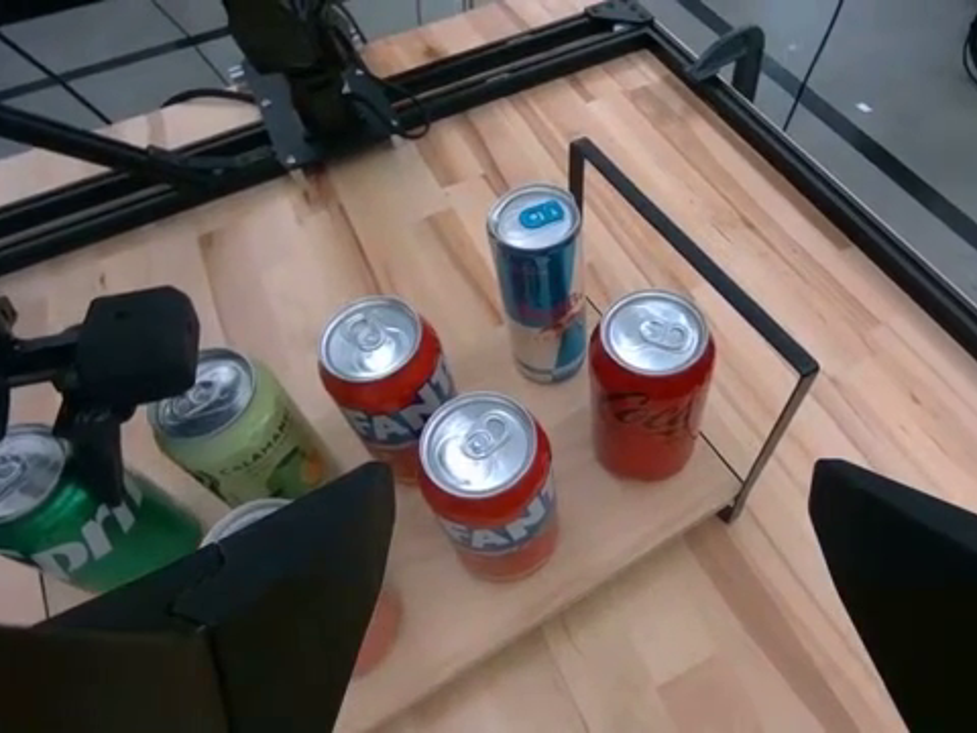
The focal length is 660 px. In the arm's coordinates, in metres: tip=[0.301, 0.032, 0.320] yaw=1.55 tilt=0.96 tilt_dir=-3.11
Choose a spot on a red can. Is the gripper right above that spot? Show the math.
Red can: at (654, 387)
Going straight down, the gripper lands at: (613, 722)
Gap right in the picture ≈ 0.026 m
Gap up in the picture ≈ 0.131 m
Picture right, in the arm's axes = (cos(yaw), sin(yaw)) = (cos(1.55), sin(1.55)) = (0.021, 1.000)
Picture up, in the arm's axes = (-sin(yaw), cos(yaw)) = (-1.000, 0.021)
Move = gap right × picture right + gap up × picture up = 0.026 × (0.021, 1.000) + 0.131 × (-1.000, 0.021) = (-0.130, 0.029) m
Goal = tip + move = (0.301, 0.032) + (-0.130, 0.029) = (0.171, 0.061) m
Length of the move = √((-0.130)² + 0.029²) = 0.133 m
Lined up (within 0.02 m)? 0.133 ≥ 0.02, so no
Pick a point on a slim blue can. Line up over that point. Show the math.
Slim blue can: at (538, 275)
Going straight down, the gripper lands at: (613, 722)
Gap right in the picture ≈ -0.031 m
Gap up in the picture ≈ 0.208 m
Picture right, in the arm's axes = (cos(yaw), sin(yaw)) = (cos(1.55), sin(1.55)) = (0.021, 1.000)
Picture up, in the arm's axes = (-sin(yaw), cos(yaw)) = (-1.000, 0.021)
Move = gap right × picture right + gap up × picture up = -0.031 × (0.021, 1.000) + 0.208 × (-1.000, 0.021) = (-0.209, -0.027) m
Goal = tip + move = (0.301, 0.032) + (-0.209, -0.027) = (0.092, 0.005) m
Length of the move = √((-0.209)² + (-0.027)²) = 0.211 m
Already lined up (within 0.02 m)? 0.211 ≥ 0.02, so no
